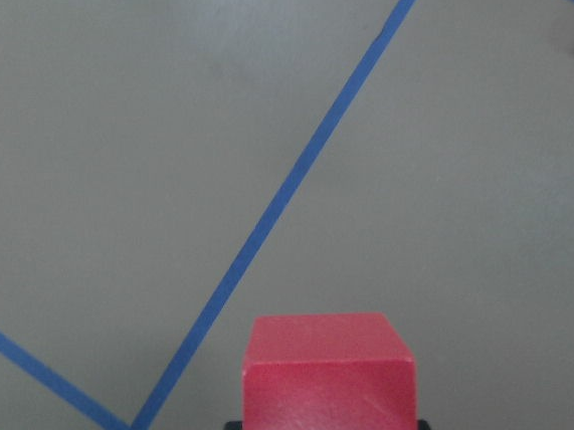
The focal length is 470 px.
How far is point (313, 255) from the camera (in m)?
0.303
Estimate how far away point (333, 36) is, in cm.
33.0
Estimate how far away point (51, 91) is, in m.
0.328
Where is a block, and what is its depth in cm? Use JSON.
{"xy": [319, 372], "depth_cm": 13.2}
